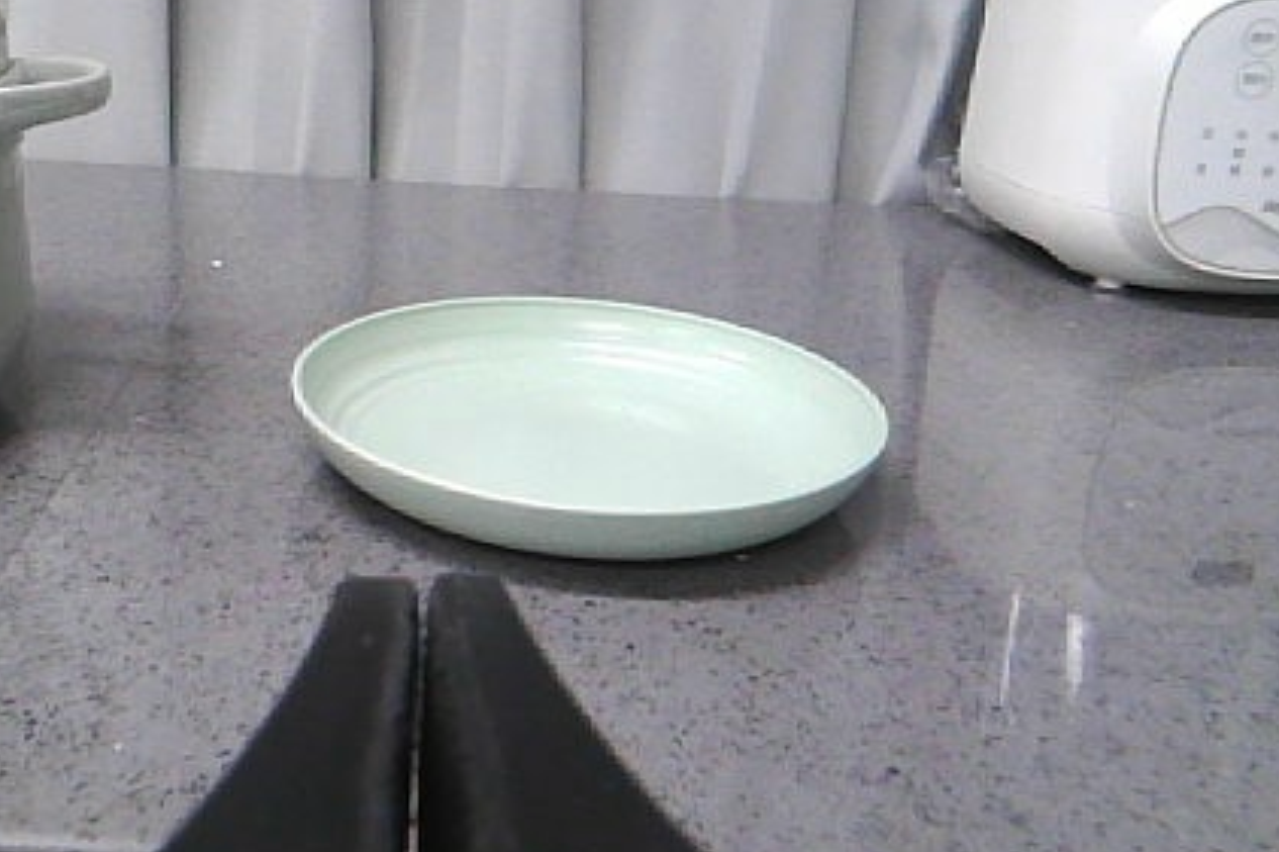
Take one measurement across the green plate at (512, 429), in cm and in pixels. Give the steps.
Actual size ≈ 18.5 cm
Edges: (307, 429), (889, 429)
Size in the image = 889 - 307 = 582 px
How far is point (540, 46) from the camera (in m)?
0.889
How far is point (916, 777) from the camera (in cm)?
35.3
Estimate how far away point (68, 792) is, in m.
0.331
